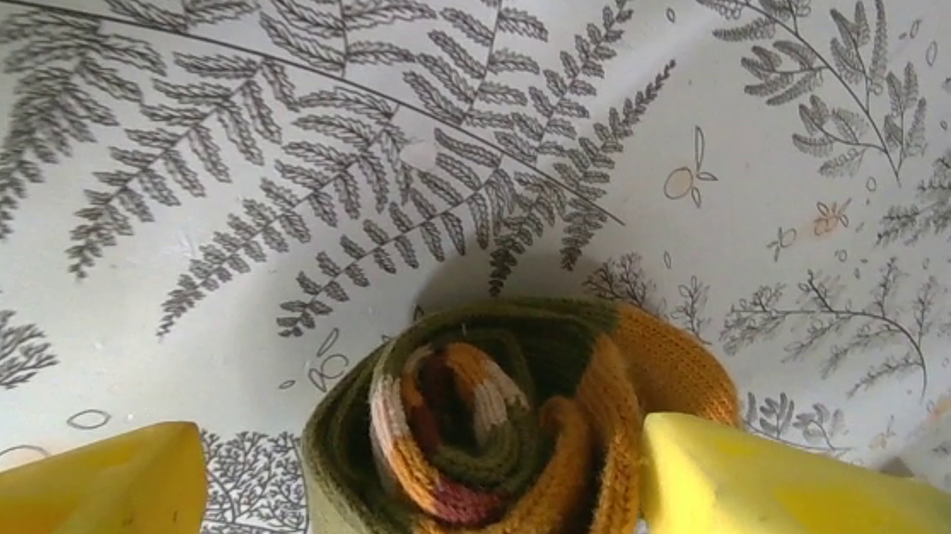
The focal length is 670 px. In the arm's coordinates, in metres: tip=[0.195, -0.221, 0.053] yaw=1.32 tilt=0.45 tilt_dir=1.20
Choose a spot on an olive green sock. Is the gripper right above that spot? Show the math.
Olive green sock: pixel (516, 481)
Where the gripper would land: (394, 405)
Offset right in the picture ≈ 0.012 m
Offset up in the picture ≈ -0.008 m
Picture right, in the arm's axes = (cos(yaw), sin(yaw)) = (cos(1.32), sin(1.32)) = (0.248, 0.969)
Picture up, in the arm's axes = (-sin(yaw), cos(yaw)) = (-0.969, 0.248)
Move = offset right × picture right + offset up × picture up = 0.012 × (0.248, 0.969) + (-0.008) × (-0.969, 0.248) = (0.011, 0.010) m
Goal = tip + move = (0.195, -0.221) + (0.011, 0.010) = (0.206, -0.211) m
Length of the move = √(0.011² + 0.010²) = 0.015 m
Lined up (within 0.02 m)? 0.015 < 0.02, so yes
